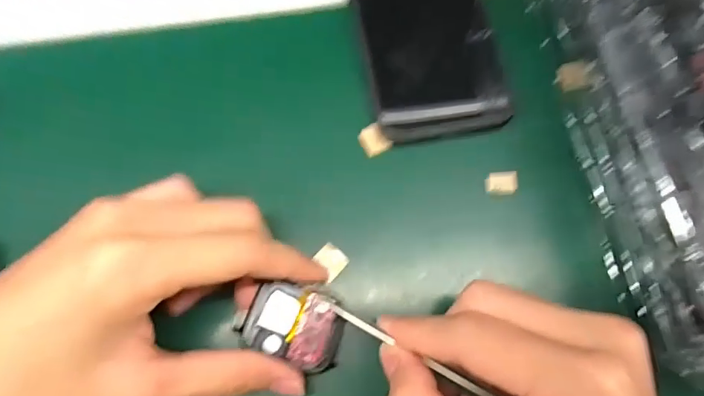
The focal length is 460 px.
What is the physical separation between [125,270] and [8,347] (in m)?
0.051

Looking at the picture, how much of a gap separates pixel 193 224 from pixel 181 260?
16 mm

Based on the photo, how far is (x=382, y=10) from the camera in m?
0.268

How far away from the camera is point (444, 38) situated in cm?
26.9

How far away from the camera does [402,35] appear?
26.7 centimetres

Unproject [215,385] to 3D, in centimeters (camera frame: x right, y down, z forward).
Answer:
(-5.5, 7.6, 19.9)

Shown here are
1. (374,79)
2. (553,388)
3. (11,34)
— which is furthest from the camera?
(11,34)

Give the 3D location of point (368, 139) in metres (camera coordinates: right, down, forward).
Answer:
(0.010, -0.033, 0.257)

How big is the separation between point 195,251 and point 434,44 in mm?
177

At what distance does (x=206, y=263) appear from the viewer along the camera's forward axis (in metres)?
0.184

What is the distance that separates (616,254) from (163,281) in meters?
0.212

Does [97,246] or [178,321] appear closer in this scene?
[97,246]

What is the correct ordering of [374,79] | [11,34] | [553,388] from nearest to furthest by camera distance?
[553,388] < [374,79] < [11,34]

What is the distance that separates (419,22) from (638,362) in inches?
8.07

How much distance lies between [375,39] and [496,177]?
105 millimetres

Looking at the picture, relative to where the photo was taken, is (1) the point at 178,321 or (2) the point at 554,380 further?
(1) the point at 178,321

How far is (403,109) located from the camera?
0.832 feet

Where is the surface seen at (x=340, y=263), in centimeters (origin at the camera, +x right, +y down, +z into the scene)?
(-0.5, 3.3, 24.2)

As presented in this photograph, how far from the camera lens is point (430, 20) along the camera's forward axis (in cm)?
27.2

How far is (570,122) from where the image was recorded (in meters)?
0.247

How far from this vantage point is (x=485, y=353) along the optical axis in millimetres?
170

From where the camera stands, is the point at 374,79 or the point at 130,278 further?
the point at 374,79

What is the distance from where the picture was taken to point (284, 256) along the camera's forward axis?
8.28 inches
